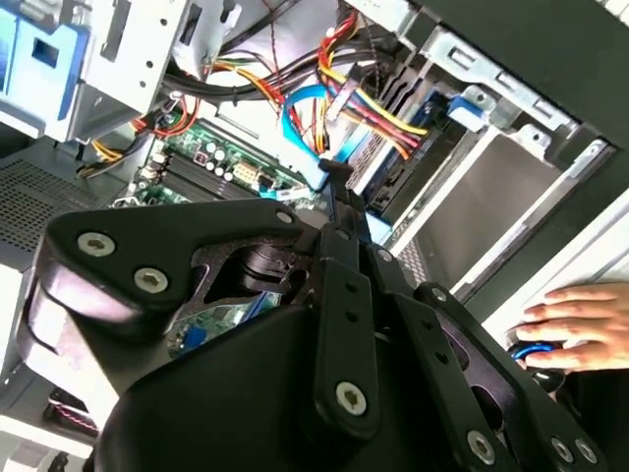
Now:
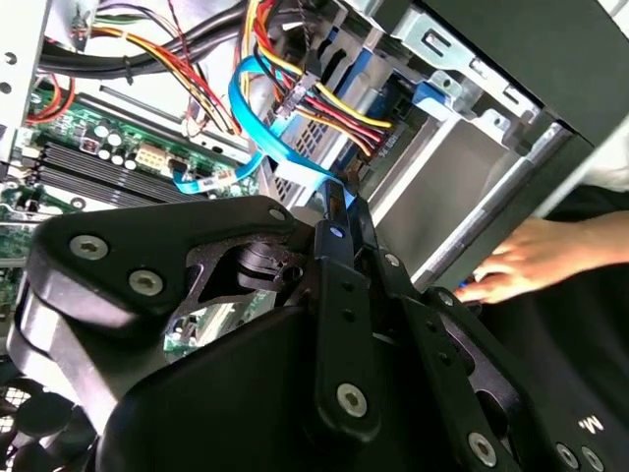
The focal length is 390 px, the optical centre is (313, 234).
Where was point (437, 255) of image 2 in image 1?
[477, 268]
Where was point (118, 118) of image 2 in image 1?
[226, 139]
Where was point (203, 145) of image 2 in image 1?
[290, 168]
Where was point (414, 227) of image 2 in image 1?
[468, 251]
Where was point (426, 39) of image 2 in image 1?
[451, 55]
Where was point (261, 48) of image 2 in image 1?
[320, 65]
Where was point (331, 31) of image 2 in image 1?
[402, 71]
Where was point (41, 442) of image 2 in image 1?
hidden
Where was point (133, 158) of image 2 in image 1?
[231, 172]
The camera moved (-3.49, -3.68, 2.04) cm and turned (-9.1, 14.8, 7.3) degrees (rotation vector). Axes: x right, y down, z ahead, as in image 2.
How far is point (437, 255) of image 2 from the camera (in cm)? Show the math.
Match in image 1: (477, 268)
Lens distortion: small
Without the rotation = (477, 268) rotated by (9.1, -14.8, -7.3) degrees = (367, 192)
Disparity in x = 367 - 437 = -70 px
Pixels from centre = 367 - 313 = 54 px
Depth = (focal length × move right - pixels from centre × move ahead) / disparity = (390 × (-3.49) - 54 × 2.04) / (-70) = (-1361.1 - 110.16) / (-70) = -1471.26 / (-70) = 21.0 cm
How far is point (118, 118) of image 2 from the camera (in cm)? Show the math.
Match in image 1: (226, 139)
Lens distortion: small
Without the rotation = (226, 139) rotated by (9.1, -14.8, -7.3) degrees = (84, 77)
Disparity in y = 77 - 118 = -41 px
Pixels from centre = 77 - 234 = -157 px
Depth = (focal length × move down - pixels from centre × move ahead) / disparity = (390 × (-3.68) - (-157) × 2.04) / (-41) = (-1435.2 - (-320.28)) / (-41) = -1114.92 / (-41) = 27.2 cm
